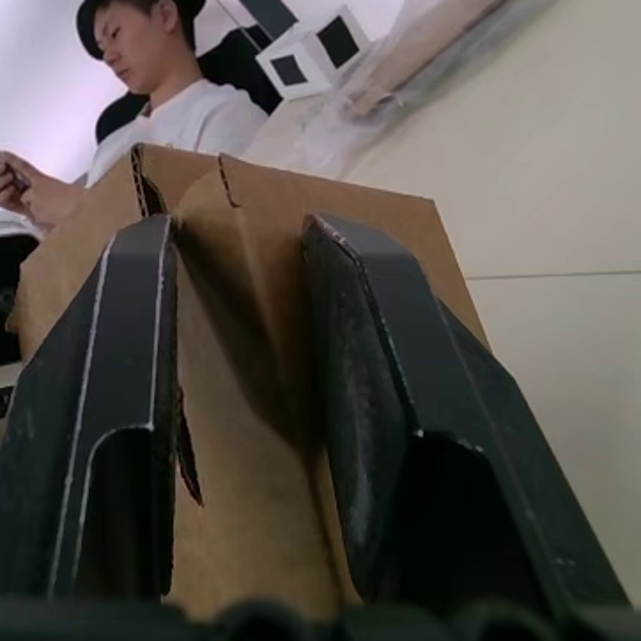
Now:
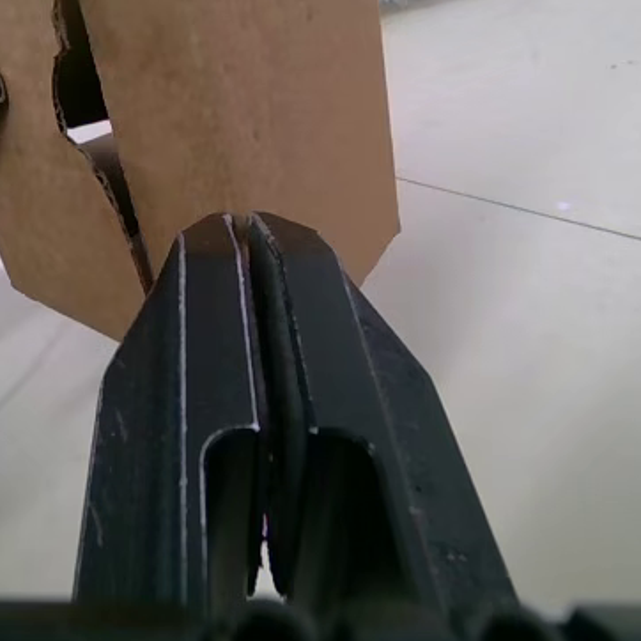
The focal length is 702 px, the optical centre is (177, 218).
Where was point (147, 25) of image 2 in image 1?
moved
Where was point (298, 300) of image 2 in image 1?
on the gripper
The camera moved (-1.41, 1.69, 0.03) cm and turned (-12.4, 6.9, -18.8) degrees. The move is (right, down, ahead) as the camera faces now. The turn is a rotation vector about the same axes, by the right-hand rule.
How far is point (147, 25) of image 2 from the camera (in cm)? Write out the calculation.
Same point in image 1: it moved, so can't triangulate
Depth: about 10.1 cm
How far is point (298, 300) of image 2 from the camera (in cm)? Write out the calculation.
Same point in image 1: it moves with the camera, so can't triangulate
Depth: about 7.0 cm
